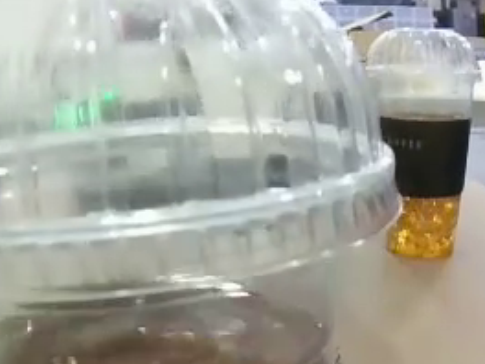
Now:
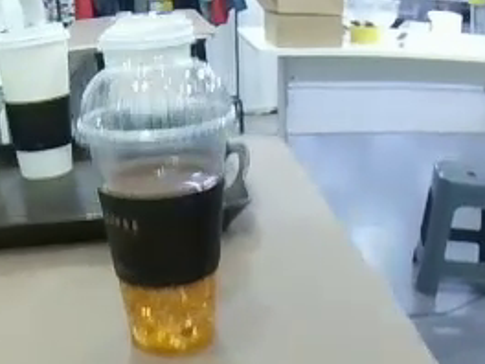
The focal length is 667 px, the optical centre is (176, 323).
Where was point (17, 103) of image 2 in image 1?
hidden
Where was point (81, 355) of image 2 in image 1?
[353, 262]
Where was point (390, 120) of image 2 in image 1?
hidden
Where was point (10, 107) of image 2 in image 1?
hidden
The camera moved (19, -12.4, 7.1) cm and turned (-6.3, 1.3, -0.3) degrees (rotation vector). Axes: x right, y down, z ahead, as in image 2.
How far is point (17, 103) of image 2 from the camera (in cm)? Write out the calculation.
In image 1: hidden, so can't triangulate
Depth ≈ 69.5 cm
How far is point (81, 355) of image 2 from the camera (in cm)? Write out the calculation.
In image 1: (353, 262)
Lens distortion: too large to triangulate
Depth ≈ 43.1 cm
